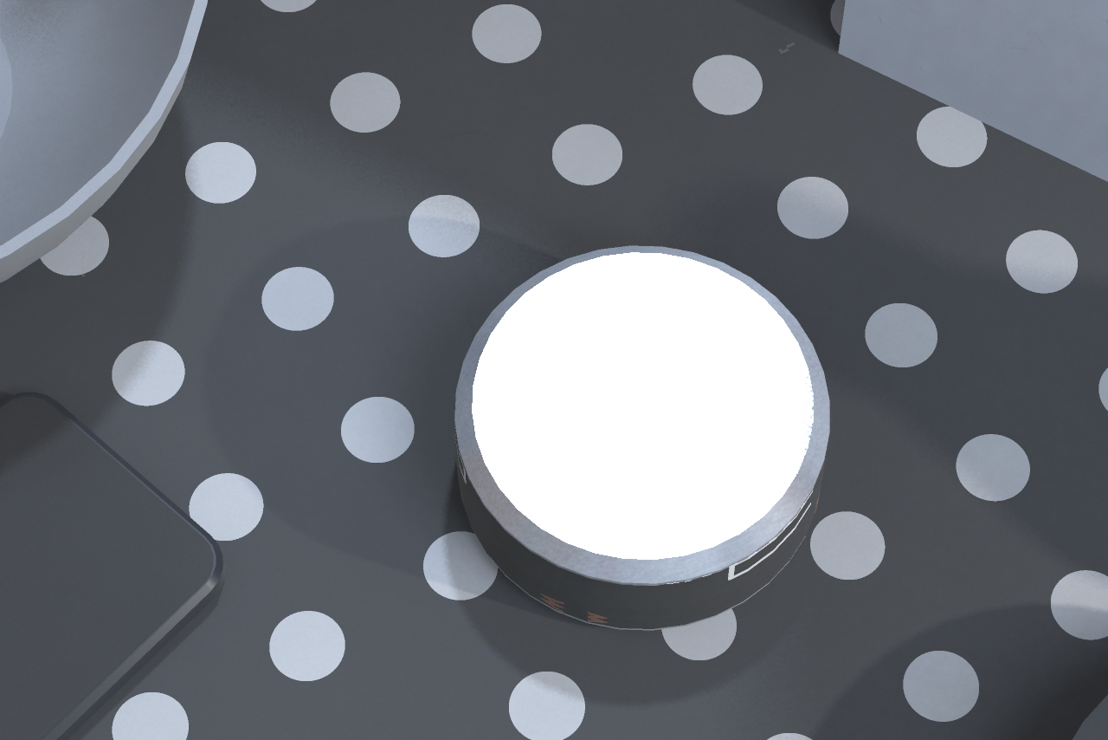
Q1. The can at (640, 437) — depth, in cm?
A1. ~78.8 cm.

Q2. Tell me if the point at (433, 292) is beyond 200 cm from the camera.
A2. No.

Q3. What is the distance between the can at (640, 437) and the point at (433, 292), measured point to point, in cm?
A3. ~8.1 cm.

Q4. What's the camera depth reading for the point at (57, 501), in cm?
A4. ~81.0 cm.

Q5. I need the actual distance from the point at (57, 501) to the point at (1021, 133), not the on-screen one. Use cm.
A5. ~25.0 cm.

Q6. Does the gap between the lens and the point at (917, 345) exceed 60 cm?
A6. Yes.

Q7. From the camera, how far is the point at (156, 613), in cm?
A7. ~79.7 cm.

